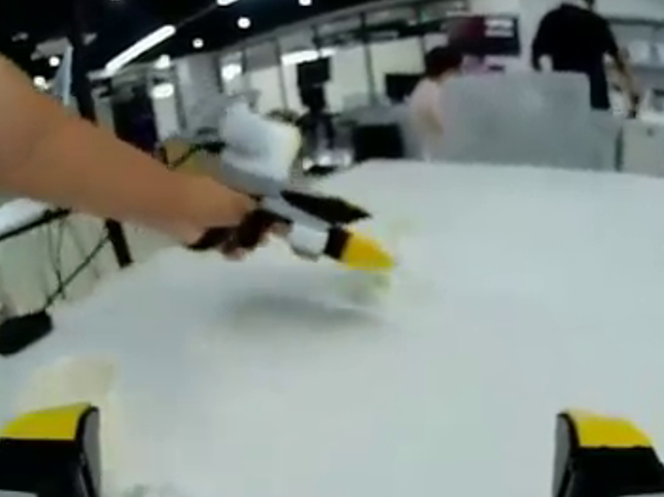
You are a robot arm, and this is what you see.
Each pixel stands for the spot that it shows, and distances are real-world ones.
How much is the distance from the spot at [146, 344] to the spot at [256, 363]?
Approximately 5.7 in.
From the viewpoint of this shot, is the spot at [48, 104] under 4 in away? Yes or no?
No.
At what distance from the camera does the spot at [634, 263] appear?
Approximately 16.3 in.
